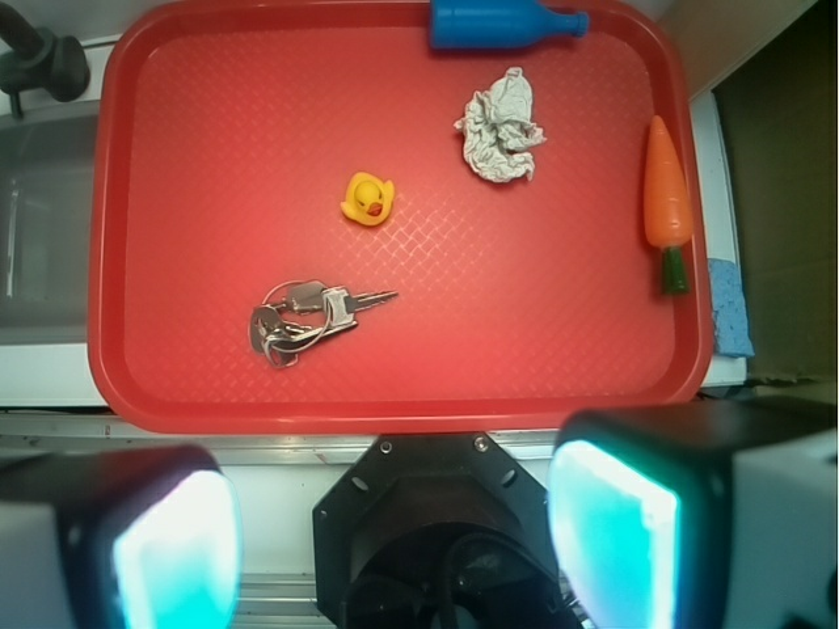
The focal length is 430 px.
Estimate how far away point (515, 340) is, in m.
0.292
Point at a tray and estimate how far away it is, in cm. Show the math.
Pixel: (198, 393)
Endpoints: (93, 217), (700, 217)
Size in the image = 700 - 93 = 607 px
True size ≈ 41.6 cm
Distance from the camera = focal length · true size / size in the image = 430 · 41.6 / 607 = 29.5 cm
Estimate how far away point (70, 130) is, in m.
0.303
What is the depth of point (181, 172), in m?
0.299
